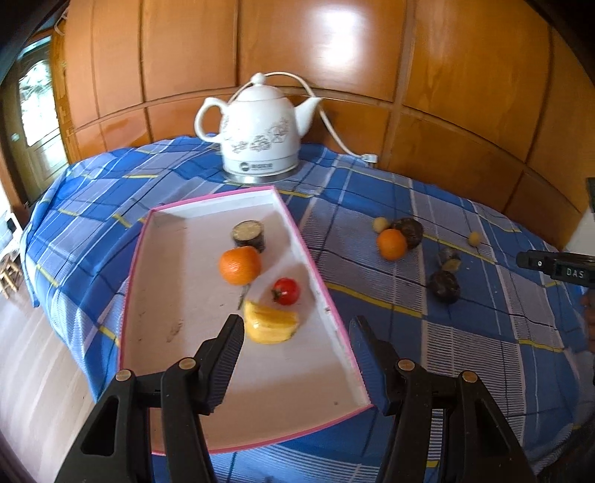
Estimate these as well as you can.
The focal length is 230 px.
I want to know how far the point at (158,152) is from the camera. No need to be exact.
The point at (158,152) lies at roughly 21 inches from the camera.
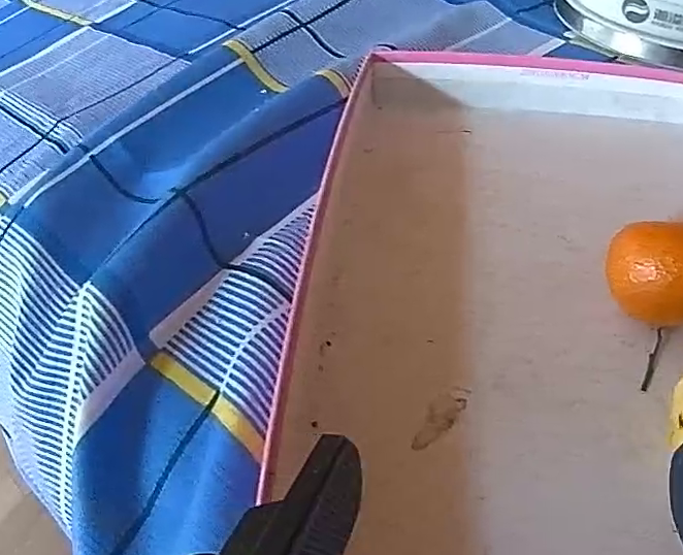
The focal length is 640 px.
I want to know how far the point at (622,110) is from the camera. No need to be exact.
The point at (622,110) lies at roughly 11 inches from the camera.
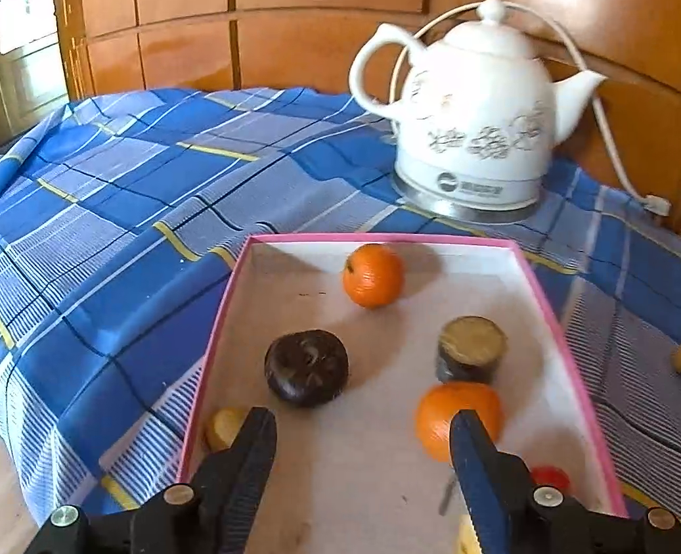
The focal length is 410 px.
I want to know how far the point at (392,531) is from the camera. No need to be exact.
The point at (392,531) lies at roughly 6 inches from the camera.
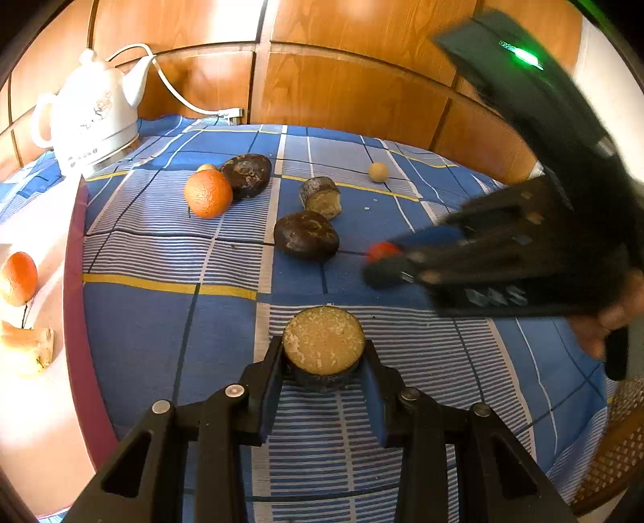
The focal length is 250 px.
I want to know how far the point at (397,202) is from the camera. No need to be exact.
The point at (397,202) lies at roughly 10 inches from the camera.
